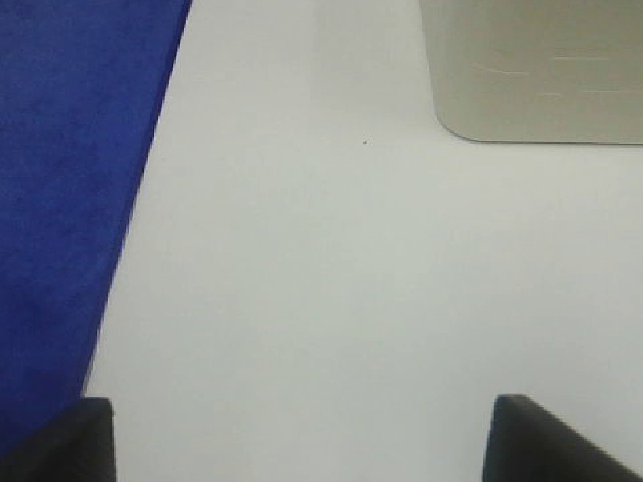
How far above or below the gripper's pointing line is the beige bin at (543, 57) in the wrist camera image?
up by 0.049 m
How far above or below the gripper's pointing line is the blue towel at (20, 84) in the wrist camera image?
up by 0.027 m
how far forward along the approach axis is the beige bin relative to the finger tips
0.309 m
